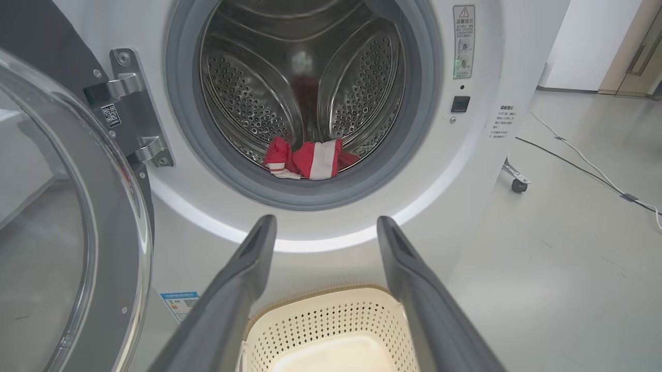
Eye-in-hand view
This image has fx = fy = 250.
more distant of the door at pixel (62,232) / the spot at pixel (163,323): spot at pixel (163,323)
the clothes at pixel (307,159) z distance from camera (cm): 42
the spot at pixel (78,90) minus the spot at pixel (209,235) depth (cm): -17
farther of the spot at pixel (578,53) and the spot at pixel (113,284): spot at pixel (578,53)
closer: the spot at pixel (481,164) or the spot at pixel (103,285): spot at pixel (103,285)
